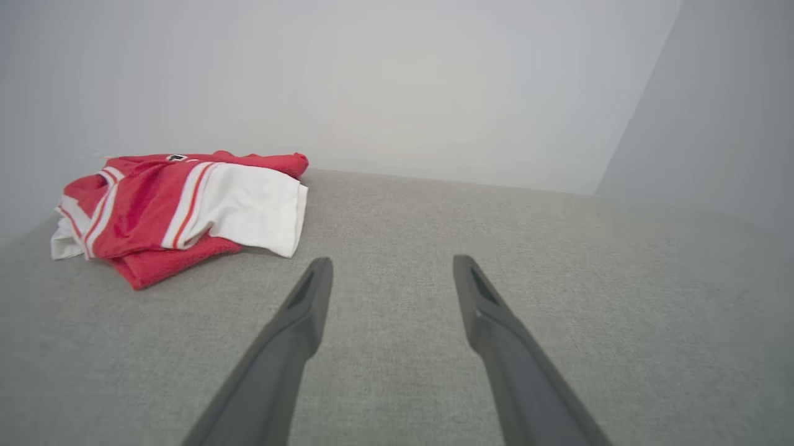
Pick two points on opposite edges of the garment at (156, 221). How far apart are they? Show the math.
Real span ≈ 22.8 cm
Endpoints: (58, 226), (303, 214)
Span in pixels = √((303 - 58)² + (226 - 214)²) = 245 px
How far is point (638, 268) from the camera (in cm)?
30.5
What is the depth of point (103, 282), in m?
0.24
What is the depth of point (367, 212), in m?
0.35
